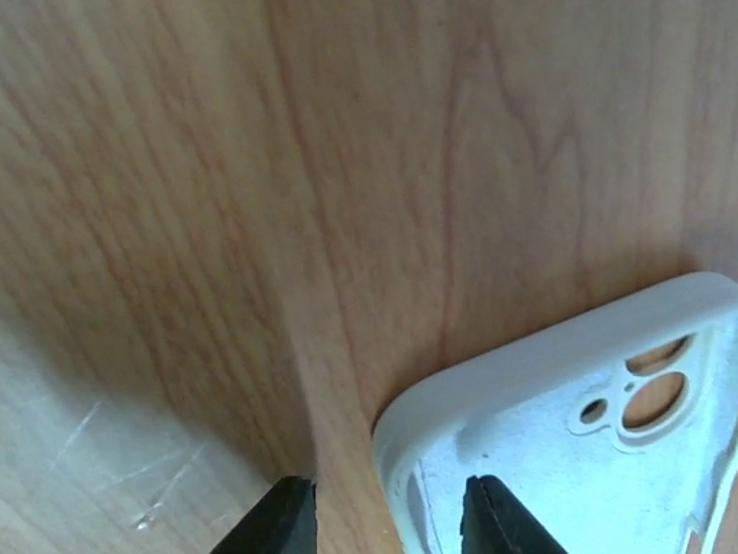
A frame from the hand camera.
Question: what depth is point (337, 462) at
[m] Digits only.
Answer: 0.098

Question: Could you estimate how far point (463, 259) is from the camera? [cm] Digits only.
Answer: 8.4

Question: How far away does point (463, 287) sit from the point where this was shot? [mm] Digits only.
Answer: 87

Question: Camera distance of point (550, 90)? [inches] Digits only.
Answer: 2.9

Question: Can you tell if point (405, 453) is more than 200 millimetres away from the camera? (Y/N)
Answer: N.

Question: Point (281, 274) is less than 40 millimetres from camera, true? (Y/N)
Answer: N.

